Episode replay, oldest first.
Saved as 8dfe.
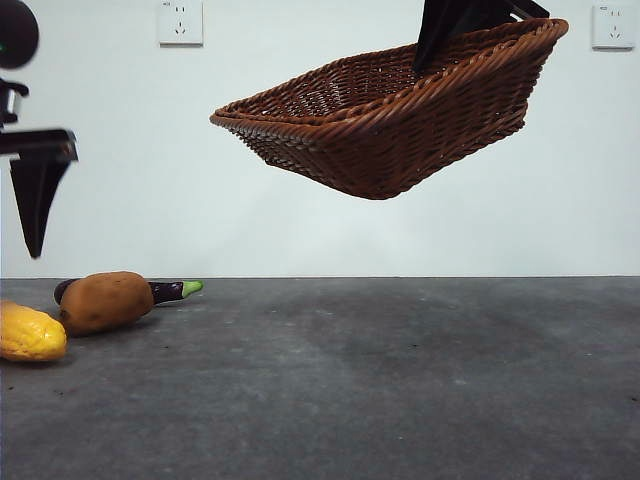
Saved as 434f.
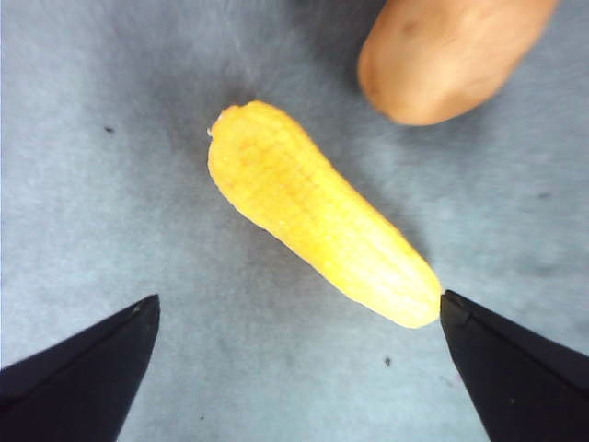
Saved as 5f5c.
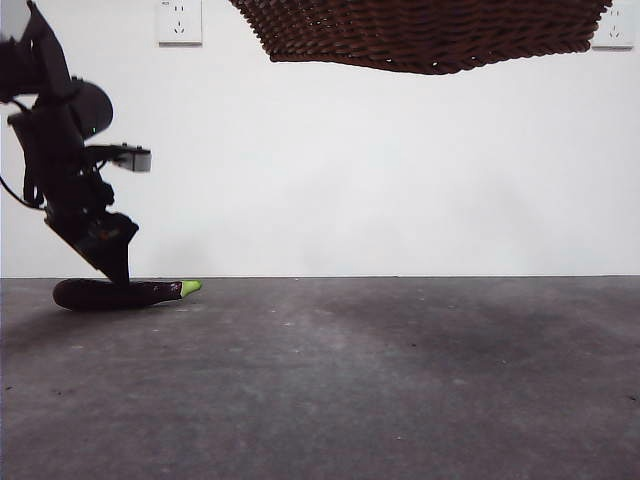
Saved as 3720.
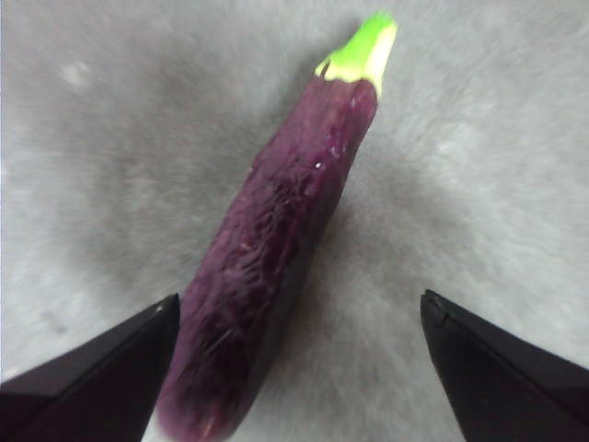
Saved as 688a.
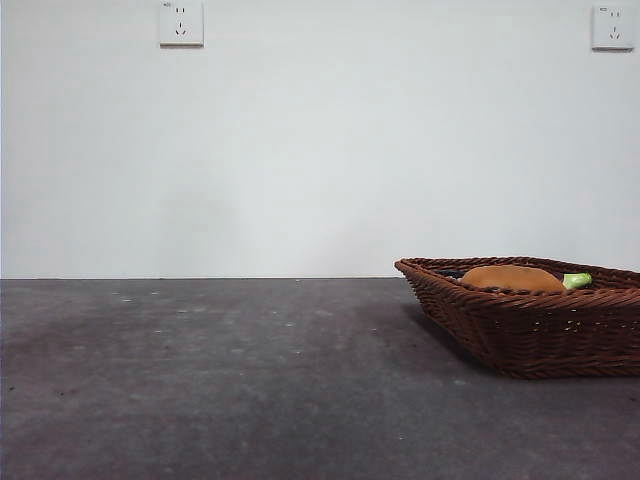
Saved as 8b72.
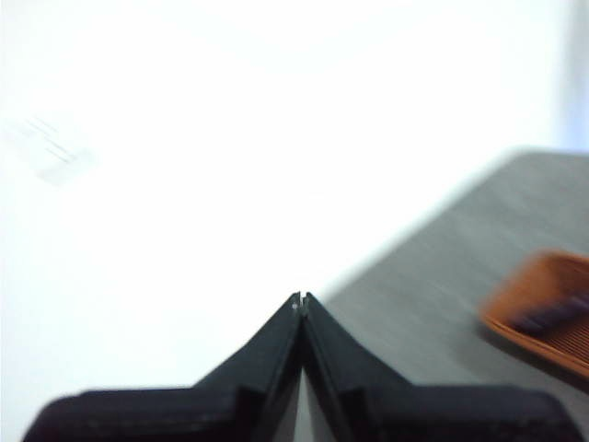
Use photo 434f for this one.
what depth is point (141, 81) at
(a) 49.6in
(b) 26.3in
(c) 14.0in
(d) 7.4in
d
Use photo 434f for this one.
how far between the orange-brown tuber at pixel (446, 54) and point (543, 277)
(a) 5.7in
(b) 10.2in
a
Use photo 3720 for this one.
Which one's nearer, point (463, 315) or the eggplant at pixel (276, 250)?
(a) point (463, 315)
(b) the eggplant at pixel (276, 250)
a
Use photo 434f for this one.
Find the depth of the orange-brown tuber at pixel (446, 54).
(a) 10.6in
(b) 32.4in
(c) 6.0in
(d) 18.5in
c
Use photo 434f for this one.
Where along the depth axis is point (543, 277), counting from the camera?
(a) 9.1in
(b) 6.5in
a
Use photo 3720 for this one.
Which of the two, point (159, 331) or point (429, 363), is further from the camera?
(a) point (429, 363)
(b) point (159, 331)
a
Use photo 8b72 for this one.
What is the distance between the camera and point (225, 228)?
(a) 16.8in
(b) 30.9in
b
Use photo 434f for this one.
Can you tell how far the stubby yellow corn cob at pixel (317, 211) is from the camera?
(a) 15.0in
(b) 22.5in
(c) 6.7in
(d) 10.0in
c
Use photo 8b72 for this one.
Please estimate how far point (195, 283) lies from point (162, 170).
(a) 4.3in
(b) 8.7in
b
